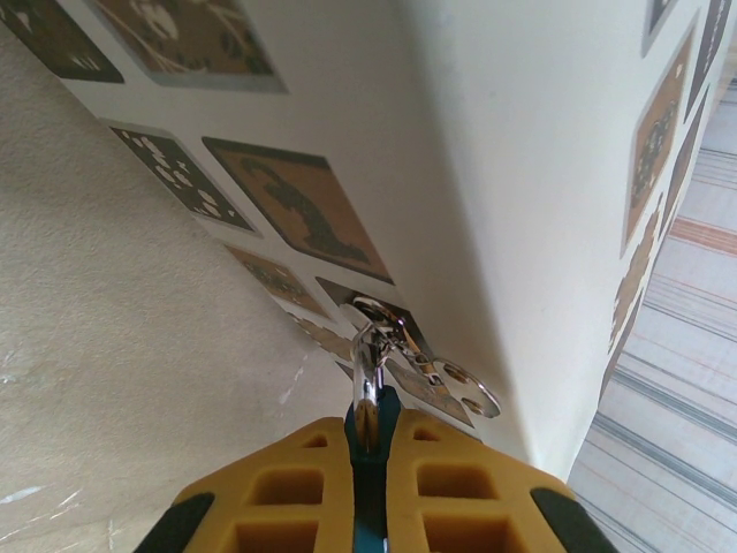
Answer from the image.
closest to cam between the surface at <489, 351> and the surface at <671, 283>? -> the surface at <489, 351>
Tell me the distance between the surface at <671, 283> and the surface at <229, 451>. Roughly is fine. -> 66 centimetres
Find the depth of the surface at <53, 406>. Roughly is fine. -> 13 centimetres
Give me the range from the camera to the surface at <244, 381>. Roughly is fine. -> 18 centimetres
Range to the surface at <244, 309>? Roughly is fine. -> 16 centimetres
I'd like the distance from the camera to the surface at <654, 532>. Roughly is fine. -> 58 centimetres
